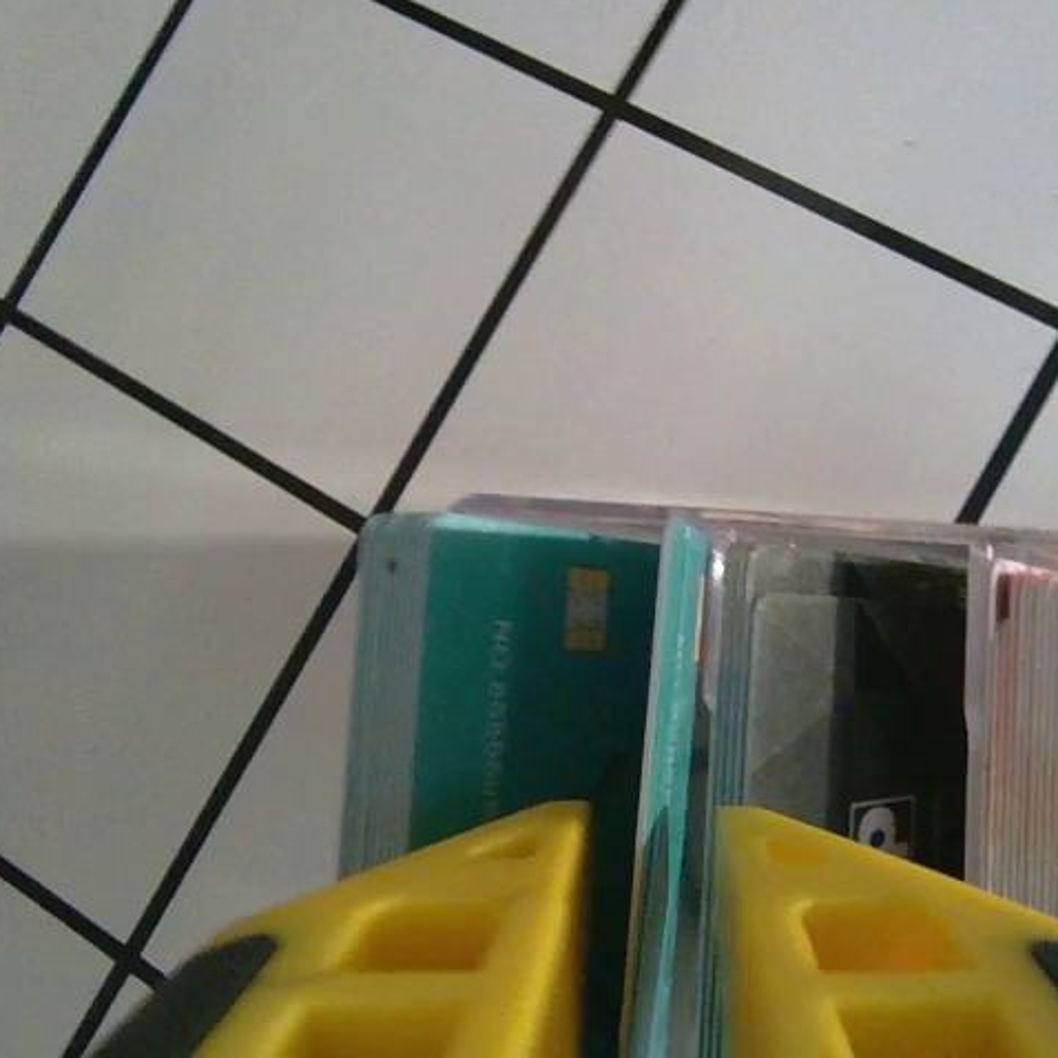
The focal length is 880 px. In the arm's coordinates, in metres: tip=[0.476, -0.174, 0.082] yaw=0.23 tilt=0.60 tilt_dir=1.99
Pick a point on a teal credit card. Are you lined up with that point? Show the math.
Teal credit card: pixel (505, 631)
Going straight down, the gripper lands at: (699, 762)
Offset right in the image ≈ -0.016 m
Offset up in the image ≈ 0.024 m
Image right, in the arm's axes = (cos(yaw), sin(yaw)) = (cos(0.23), sin(0.23)) = (0.974, 0.228)
Image up, in the arm's axes = (-sin(yaw), cos(yaw)) = (-0.228, 0.974)
Move = offset right × image right + offset up × image up = -0.016 × (0.974, 0.228) + 0.024 × (-0.228, 0.974) = (-0.021, 0.020) m
Goal = tip + move = (0.476, -0.174) + (-0.021, 0.020) = (0.455, -0.154) m
Length of the move = √((-0.021)² + 0.020²) = 0.029 m
Lined up (within 0.02 m)? 0.029 ≥ 0.02, so no
